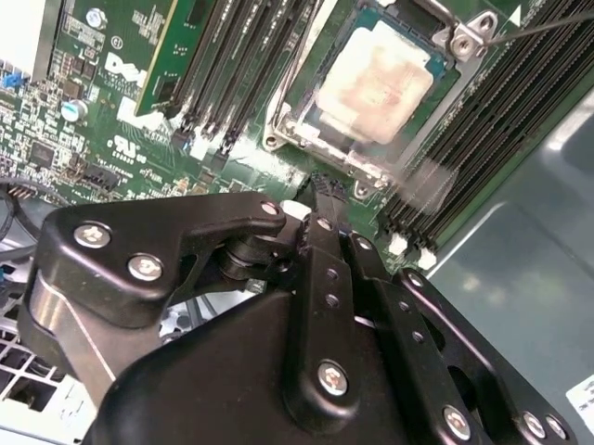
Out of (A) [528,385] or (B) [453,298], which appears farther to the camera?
(B) [453,298]

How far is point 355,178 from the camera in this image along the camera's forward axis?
0.191m

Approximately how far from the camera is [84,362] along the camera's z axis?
0.209 ft

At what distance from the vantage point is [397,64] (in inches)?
6.32

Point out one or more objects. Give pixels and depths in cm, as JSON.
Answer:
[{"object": "green board", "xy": [103, 106], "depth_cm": 17.9}]

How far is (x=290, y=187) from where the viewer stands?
20.1cm

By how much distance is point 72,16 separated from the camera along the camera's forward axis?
6.27 inches

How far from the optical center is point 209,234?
9.1 cm

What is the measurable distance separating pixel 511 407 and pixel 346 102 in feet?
0.433

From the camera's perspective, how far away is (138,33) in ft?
0.533

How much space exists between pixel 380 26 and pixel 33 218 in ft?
0.725

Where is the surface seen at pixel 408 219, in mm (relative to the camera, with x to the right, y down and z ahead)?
(63, -1, 205)

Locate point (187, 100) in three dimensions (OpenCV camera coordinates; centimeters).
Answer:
(-5.1, -5.7, 17.2)

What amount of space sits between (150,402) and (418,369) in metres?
0.051

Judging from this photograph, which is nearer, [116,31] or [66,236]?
[66,236]

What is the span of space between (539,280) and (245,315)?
0.140 m

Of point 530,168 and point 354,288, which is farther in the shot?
point 530,168

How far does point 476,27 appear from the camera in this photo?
158 millimetres
